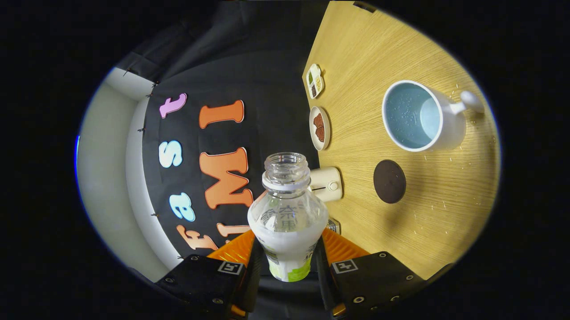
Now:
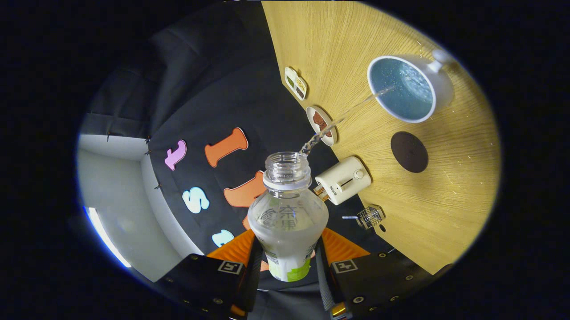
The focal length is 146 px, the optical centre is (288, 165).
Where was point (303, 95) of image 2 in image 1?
[316, 94]
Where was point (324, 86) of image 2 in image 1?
[340, 93]
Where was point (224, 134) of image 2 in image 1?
[225, 102]
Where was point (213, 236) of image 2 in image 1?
[171, 196]
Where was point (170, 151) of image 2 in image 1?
[169, 100]
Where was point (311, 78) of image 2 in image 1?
[331, 81]
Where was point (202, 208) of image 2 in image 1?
[173, 164]
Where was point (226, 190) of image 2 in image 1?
[203, 154]
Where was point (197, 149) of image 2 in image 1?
[194, 106]
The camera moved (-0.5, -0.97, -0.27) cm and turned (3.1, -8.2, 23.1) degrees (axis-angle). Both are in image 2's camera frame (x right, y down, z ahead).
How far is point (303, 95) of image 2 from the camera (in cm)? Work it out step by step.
Same point in image 1: (316, 94)
Lens distortion: too large to triangulate
Depth by eye ≈ 49.8 cm
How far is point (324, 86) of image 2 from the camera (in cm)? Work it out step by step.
Same point in image 1: (340, 93)
Lens distortion: too large to triangulate
Depth by eye ≈ 34.9 cm
